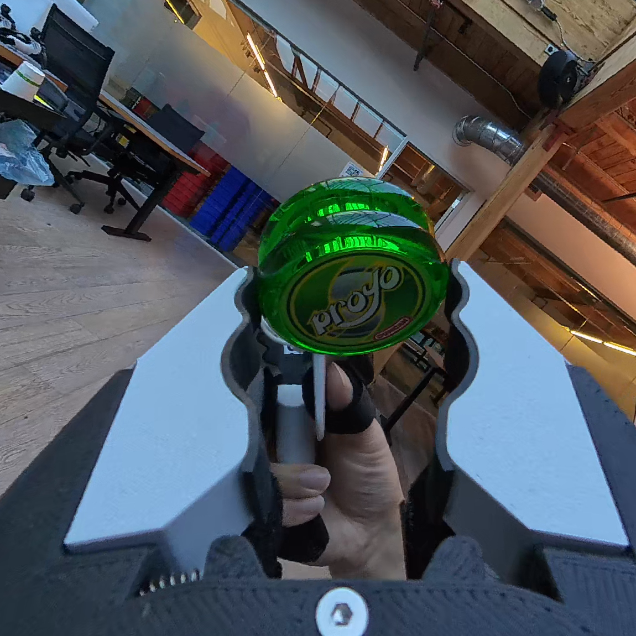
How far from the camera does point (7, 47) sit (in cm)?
163.9

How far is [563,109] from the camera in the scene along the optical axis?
335.3 cm

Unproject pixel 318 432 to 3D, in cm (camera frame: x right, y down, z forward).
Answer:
(0.3, 5.3, 21.1)

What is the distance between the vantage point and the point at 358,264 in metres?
0.123

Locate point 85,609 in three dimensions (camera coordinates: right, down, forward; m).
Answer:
(-0.028, 0.035, 0.058)

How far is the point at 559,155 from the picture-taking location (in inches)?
183.28

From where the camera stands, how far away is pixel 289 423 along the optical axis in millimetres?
241

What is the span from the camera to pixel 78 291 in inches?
86.84

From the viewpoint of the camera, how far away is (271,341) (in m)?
0.241

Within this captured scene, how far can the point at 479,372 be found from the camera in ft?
0.287

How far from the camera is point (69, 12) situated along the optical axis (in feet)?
11.157
